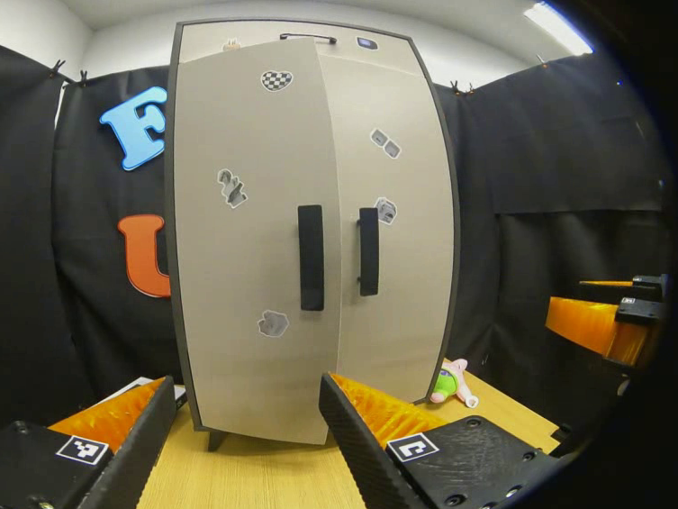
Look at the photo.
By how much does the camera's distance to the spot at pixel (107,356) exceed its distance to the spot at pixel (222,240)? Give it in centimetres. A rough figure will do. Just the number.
35
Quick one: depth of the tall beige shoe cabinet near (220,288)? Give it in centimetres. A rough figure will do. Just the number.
39
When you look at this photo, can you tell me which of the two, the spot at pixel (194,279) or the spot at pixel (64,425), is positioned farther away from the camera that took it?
spot at pixel (194,279)
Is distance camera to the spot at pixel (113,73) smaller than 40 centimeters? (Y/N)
N.
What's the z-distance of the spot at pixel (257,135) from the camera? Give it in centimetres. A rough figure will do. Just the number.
35
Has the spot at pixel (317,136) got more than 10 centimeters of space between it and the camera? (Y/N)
Y.
